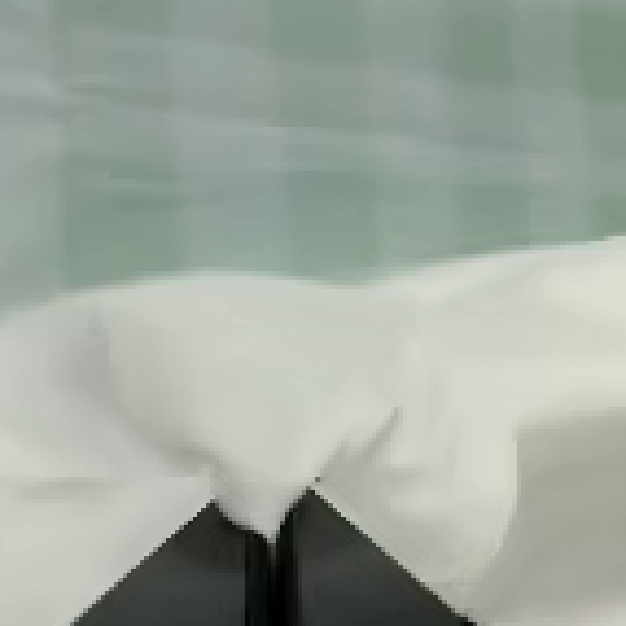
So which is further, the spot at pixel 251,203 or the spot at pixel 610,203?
spot at pixel 610,203
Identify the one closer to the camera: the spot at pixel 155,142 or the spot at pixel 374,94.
spot at pixel 155,142
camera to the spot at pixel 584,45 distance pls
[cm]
44.1
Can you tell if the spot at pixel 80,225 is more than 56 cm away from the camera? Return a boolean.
False
